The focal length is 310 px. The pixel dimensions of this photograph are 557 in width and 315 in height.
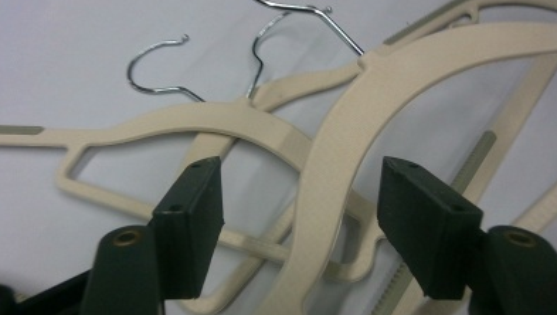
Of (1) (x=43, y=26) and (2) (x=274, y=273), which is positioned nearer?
(2) (x=274, y=273)

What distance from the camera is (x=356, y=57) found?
193mm

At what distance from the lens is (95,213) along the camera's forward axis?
0.146 metres

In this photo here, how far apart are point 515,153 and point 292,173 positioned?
11.0cm

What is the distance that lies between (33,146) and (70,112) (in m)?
0.027

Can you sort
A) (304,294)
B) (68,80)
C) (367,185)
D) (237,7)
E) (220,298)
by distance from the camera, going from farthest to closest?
(237,7)
(68,80)
(367,185)
(220,298)
(304,294)

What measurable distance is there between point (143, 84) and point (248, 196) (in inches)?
4.16

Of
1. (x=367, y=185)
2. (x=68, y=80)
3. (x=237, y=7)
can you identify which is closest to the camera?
(x=367, y=185)

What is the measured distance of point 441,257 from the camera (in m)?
0.069

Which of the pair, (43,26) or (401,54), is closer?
(401,54)

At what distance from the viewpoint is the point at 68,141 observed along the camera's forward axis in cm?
16.9

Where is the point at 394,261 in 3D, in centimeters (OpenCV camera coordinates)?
(4.8, 4.3, 12.6)

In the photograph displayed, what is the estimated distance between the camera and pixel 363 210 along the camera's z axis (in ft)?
0.433

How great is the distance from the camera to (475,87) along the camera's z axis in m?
0.175

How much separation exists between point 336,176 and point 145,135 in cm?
11.1

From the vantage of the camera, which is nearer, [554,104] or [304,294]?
[304,294]

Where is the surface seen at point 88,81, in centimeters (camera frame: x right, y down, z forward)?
(-12.3, -4.9, 19.6)

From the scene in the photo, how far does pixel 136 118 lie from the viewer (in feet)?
0.564

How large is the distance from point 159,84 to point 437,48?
155 millimetres

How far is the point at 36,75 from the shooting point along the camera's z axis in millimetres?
202

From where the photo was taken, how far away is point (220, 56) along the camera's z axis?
20.2 cm

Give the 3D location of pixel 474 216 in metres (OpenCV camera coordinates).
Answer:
(0.042, 0.013, 0.066)

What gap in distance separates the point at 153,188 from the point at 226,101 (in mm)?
64
